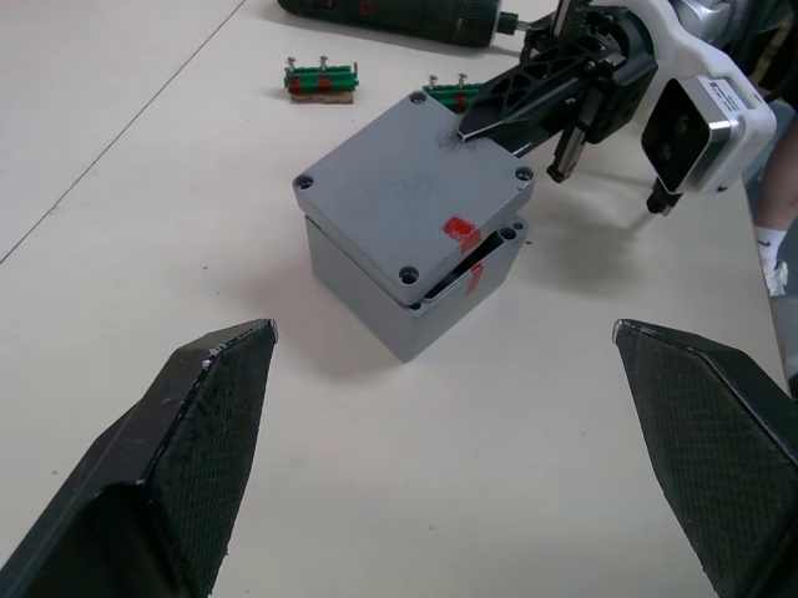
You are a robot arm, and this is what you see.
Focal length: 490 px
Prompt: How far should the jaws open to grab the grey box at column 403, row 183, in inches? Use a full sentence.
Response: The grey box at column 403, row 183 is roughly 2.8 inches across.

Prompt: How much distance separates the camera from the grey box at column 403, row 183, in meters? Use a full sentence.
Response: The distance between the lens and the grey box at column 403, row 183 is 0.198 meters.

